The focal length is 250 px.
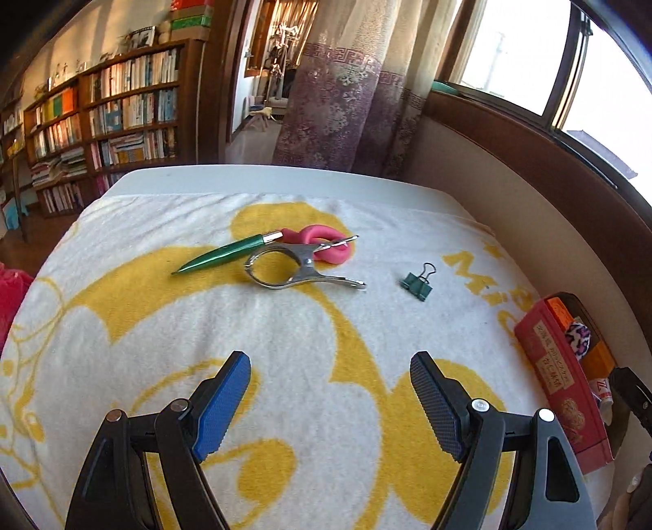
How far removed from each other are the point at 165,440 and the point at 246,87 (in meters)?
3.639

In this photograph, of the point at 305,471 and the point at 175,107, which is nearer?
the point at 305,471

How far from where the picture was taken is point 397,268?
29.0 cm

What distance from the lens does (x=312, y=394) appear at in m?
0.169

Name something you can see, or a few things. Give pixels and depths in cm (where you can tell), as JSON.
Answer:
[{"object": "green binder clip", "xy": [418, 281], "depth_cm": 26.4}, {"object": "red container", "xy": [558, 367]}, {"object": "green pen", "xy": [222, 255], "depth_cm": 22.9}, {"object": "white-and-yellow blanket", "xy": [306, 326], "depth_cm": 21.0}, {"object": "metal clamp", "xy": [294, 273]}, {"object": "curtain", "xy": [346, 102], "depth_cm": 54.5}]

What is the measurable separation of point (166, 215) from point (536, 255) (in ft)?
2.107

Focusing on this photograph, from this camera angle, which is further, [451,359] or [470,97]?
[470,97]

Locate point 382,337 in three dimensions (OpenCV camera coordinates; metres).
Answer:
(0.047, 0.045, 0.217)

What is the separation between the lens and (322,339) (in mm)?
204

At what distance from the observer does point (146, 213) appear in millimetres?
271

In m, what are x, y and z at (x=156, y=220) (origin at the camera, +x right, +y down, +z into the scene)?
(-0.229, -0.087, 0.265)

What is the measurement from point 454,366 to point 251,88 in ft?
13.181

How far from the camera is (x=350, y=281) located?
0.242 metres

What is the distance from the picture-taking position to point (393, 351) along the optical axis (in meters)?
0.209

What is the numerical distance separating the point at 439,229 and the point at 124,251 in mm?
463

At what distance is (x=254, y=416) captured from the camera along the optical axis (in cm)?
14.8

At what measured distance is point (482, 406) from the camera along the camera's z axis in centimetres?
6.7
